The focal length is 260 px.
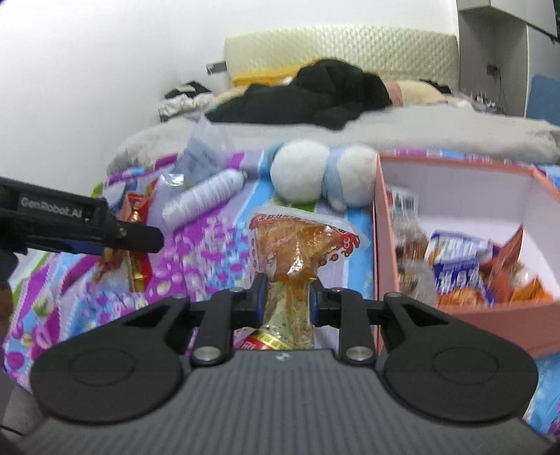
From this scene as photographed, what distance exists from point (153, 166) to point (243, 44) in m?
1.51

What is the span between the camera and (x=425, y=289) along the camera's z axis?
0.809ft

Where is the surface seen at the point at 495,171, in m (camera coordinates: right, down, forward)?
(0.376, -0.081, 0.345)

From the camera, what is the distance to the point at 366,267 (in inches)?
13.85

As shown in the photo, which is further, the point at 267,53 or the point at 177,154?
the point at 267,53

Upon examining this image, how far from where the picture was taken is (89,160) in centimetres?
108.9

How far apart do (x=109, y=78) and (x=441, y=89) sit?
1929 mm

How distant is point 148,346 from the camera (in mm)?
54

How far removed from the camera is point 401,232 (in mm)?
359

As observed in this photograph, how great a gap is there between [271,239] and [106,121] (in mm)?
1561

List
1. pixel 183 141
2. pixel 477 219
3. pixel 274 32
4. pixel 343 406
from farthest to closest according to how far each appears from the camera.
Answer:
pixel 274 32
pixel 183 141
pixel 477 219
pixel 343 406

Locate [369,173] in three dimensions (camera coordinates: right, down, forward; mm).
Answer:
(145, -74, 422)

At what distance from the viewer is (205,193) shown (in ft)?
1.69

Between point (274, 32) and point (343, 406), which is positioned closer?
point (343, 406)

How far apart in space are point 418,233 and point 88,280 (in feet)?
1.73

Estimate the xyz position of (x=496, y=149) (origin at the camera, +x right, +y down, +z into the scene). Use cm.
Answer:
(63.0, -19.8, 55.9)

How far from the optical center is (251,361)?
2.13 inches

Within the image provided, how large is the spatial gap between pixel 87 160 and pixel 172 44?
1296 mm

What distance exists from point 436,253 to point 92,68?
1701mm

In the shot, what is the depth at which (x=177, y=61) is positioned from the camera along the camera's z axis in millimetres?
1810

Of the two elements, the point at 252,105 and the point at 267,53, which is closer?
the point at 252,105

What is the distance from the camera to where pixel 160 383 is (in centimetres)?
4.2

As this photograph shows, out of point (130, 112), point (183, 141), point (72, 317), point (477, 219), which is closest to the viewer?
point (72, 317)
